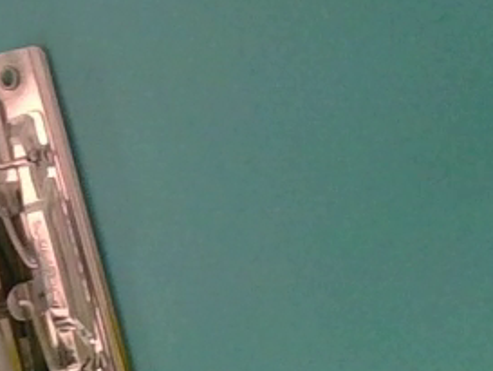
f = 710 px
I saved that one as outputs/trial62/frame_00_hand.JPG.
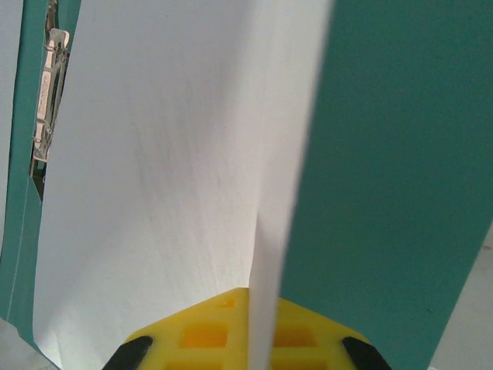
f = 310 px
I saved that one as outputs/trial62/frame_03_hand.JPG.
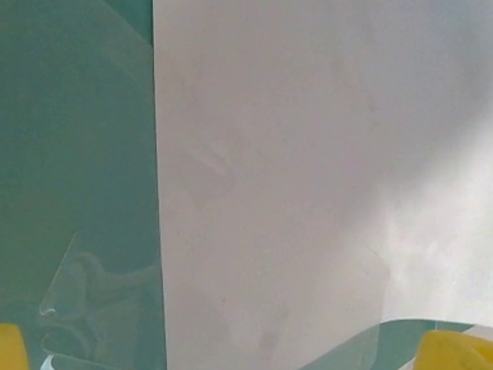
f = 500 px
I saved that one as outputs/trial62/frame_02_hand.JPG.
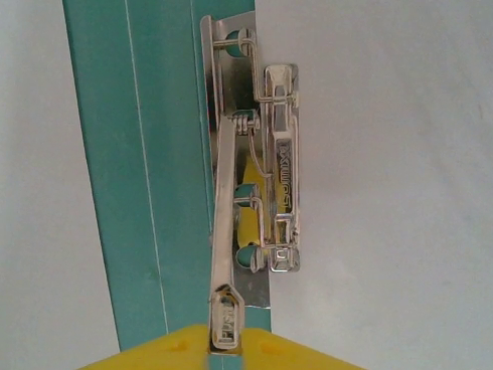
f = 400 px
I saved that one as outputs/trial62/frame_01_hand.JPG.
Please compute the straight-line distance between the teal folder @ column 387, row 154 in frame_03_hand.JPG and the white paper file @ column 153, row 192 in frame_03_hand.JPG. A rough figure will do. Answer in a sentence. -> The teal folder @ column 387, row 154 in frame_03_hand.JPG and the white paper file @ column 153, row 192 in frame_03_hand.JPG sit about 11 cm from each other.
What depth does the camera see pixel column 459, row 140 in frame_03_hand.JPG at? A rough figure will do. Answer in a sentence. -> From where the picture was taken, pixel column 459, row 140 in frame_03_hand.JPG is about 11 cm away.
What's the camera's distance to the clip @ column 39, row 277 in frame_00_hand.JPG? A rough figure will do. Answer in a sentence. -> The camera is separated from the clip @ column 39, row 277 in frame_00_hand.JPG by 15 cm.
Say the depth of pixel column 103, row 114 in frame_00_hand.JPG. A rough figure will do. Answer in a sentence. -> Pixel column 103, row 114 in frame_00_hand.JPG is at a depth of 16 cm.
